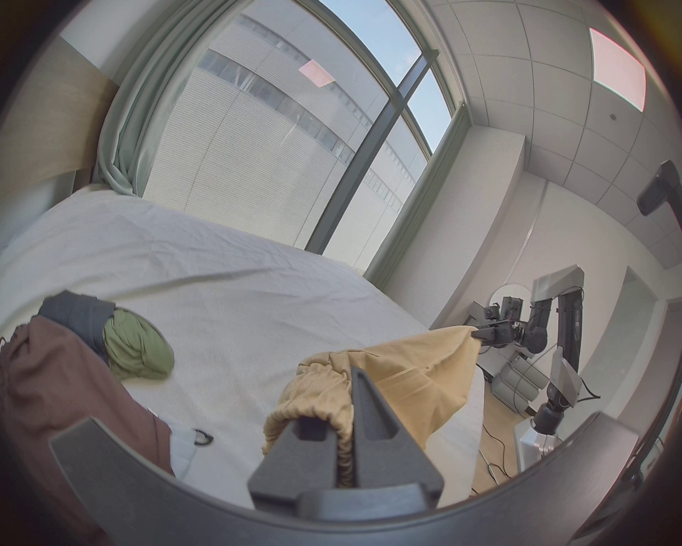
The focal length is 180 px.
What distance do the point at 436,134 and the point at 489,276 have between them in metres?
2.01

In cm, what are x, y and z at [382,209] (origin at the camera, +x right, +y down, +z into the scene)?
(43.5, -66.1, 182.9)

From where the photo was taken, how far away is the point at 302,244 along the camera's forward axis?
1583mm

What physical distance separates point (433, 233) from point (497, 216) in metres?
0.81

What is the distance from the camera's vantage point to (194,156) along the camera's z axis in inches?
29.98

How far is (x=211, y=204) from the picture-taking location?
96.9 cm

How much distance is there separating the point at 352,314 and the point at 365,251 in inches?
50.52

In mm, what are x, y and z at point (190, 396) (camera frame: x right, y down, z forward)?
(-220, 181, 191)

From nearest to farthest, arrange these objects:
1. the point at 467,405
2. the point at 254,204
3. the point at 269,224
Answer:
the point at 467,405 < the point at 254,204 < the point at 269,224

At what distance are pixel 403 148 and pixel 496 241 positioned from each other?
1.84 meters

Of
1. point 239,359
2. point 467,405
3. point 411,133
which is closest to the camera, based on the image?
point 239,359

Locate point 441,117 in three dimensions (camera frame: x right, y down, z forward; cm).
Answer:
(128.5, -196.7, 170.2)

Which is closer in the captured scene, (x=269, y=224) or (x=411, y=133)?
(x=269, y=224)

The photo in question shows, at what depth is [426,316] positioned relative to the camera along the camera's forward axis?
197.4cm

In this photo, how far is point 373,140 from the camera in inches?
53.23

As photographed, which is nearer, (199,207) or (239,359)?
(239,359)

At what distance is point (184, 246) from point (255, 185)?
0.77 meters

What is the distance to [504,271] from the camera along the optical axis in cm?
202.4

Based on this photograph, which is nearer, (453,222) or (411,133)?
(411,133)

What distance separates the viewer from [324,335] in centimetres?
53.2

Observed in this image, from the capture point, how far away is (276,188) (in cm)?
120.7

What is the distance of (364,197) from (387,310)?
1.07 metres

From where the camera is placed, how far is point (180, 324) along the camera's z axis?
284 mm
